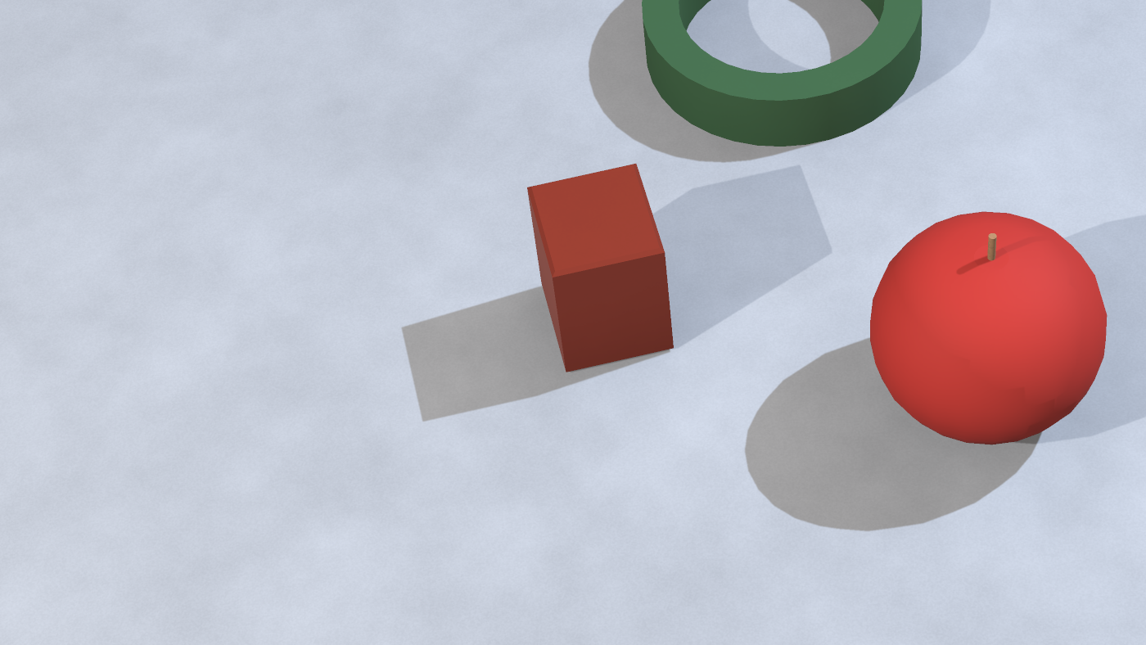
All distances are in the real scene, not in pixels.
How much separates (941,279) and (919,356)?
2.5cm

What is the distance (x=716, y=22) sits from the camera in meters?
0.99

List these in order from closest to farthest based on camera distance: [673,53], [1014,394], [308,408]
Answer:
[1014,394]
[308,408]
[673,53]

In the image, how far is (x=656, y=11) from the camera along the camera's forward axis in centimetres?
96.5

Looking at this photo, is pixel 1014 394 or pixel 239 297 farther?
pixel 239 297

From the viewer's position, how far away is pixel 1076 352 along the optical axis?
0.81m

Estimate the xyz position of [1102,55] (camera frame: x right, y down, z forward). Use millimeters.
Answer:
(196, -99, 964)

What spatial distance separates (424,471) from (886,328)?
16.2 cm

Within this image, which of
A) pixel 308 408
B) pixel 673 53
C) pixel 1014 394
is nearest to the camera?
pixel 1014 394

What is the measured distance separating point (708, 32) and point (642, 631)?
0.27 metres

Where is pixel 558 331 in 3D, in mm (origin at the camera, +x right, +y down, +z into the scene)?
(-5, 3, 880)

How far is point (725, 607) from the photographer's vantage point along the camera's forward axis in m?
0.83

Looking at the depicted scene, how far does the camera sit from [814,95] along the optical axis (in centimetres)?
93.1

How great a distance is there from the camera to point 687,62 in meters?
0.95

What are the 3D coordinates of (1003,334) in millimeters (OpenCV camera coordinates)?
(133, 4, 806)

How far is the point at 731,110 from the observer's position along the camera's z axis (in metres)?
0.94

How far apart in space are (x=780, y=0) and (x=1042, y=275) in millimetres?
224

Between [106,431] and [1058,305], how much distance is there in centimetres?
32.5

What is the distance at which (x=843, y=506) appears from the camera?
846mm

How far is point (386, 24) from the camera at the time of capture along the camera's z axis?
39.70 inches

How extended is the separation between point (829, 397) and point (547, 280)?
4.05 inches

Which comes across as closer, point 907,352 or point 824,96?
point 907,352
